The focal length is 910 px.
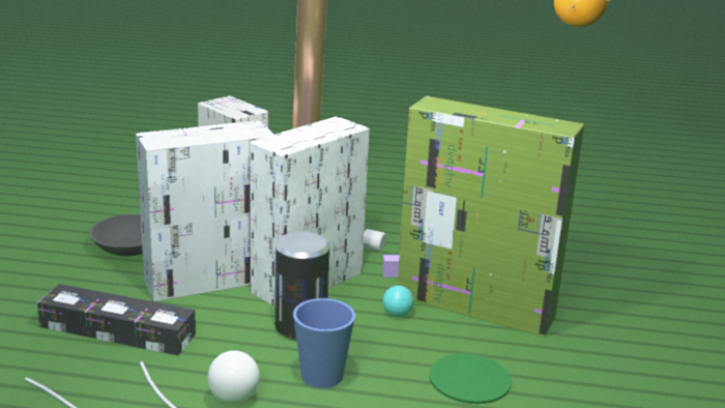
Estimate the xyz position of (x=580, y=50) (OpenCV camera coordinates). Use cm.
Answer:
(59.4, -42.0, 250.0)

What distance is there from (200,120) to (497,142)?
1.703ft

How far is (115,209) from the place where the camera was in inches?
56.75

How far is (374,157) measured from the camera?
5.572ft

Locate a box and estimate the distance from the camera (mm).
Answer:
[196, 207], 1161 mm

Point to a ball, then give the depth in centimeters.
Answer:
(233, 377), 97.2 centimeters

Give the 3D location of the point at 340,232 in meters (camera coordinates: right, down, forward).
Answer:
(-0.030, 0.038, 1.225)

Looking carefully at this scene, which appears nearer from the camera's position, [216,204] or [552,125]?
[552,125]

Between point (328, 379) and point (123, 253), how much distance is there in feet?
1.329

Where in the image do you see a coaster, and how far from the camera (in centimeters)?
(469, 378), 106.3 centimeters

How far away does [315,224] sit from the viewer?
118.2cm

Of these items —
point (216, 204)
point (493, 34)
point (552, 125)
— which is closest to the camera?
point (552, 125)

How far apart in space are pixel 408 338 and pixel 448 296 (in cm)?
9.2

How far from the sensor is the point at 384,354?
1106 mm

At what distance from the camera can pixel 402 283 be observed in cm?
122.2

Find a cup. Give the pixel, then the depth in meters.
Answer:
(323,344), 1.004 meters

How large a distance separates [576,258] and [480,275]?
25.8cm

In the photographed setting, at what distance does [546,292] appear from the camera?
44.69 inches

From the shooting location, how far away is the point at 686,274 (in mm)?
1332

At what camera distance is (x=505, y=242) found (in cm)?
113.4
